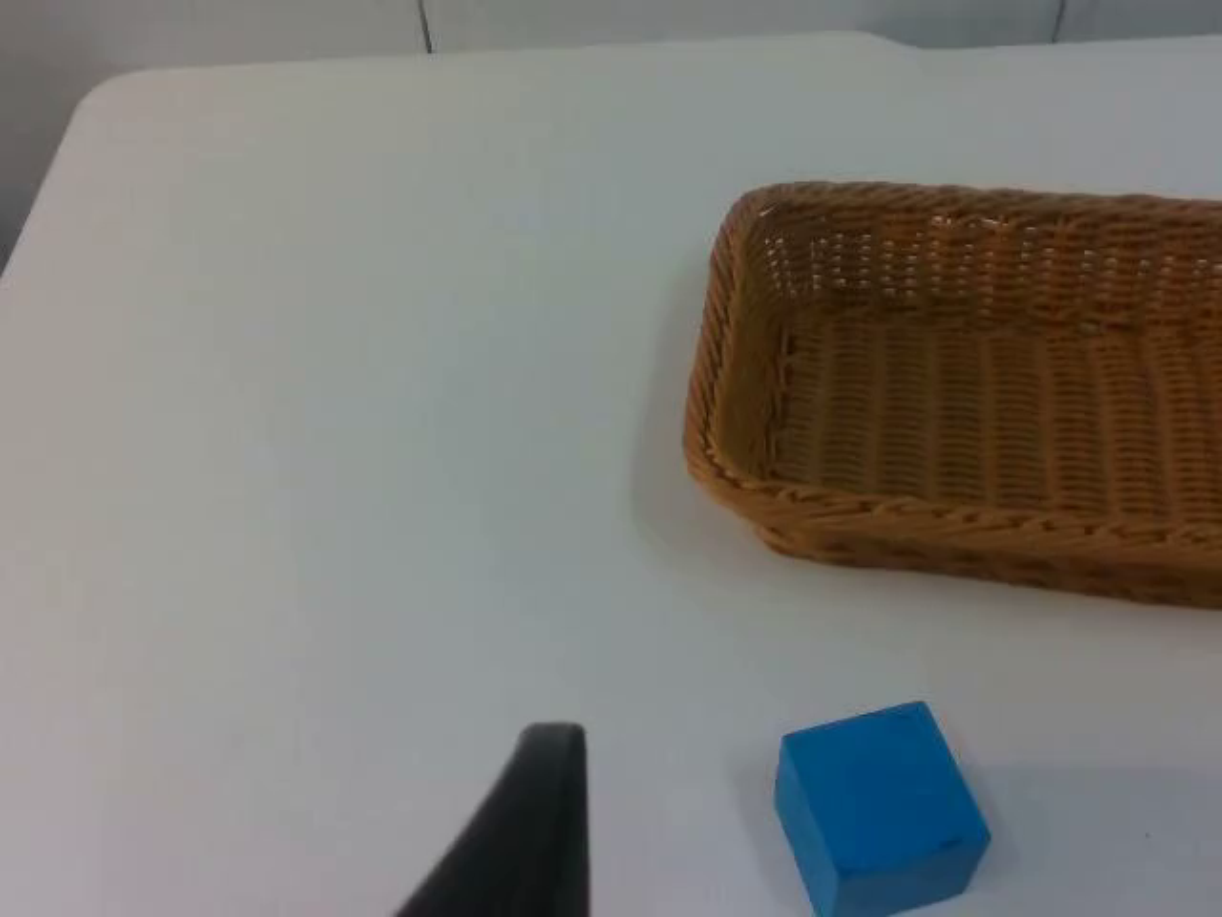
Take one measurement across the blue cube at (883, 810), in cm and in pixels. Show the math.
True span ≈ 6.4 cm
Edges: (787, 843), (966, 783)
Span in pixels = sqrt((966 - 787)^2 + (843 - 783)^2) = 189 px
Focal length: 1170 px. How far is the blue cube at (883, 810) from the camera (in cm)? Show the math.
Distance = focal length * true span / span in pixels = 1170 * 6.4 / 189 = 39.6 cm
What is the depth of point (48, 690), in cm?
45.7
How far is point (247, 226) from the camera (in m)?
0.638
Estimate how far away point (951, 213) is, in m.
0.529
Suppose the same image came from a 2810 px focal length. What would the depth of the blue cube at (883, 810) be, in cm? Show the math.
Distance = focal length * true span / span in pixels = 2810 * 6.4 / 189 = 95.2 cm
